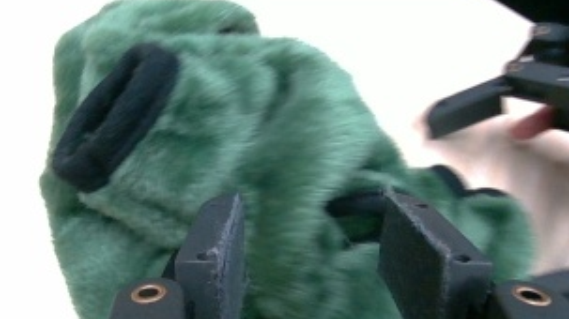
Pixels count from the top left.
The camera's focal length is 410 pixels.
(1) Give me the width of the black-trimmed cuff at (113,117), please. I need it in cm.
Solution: 1.7cm
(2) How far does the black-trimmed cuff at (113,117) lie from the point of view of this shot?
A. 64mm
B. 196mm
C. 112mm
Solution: C
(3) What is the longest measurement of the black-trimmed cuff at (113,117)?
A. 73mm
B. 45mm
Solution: B
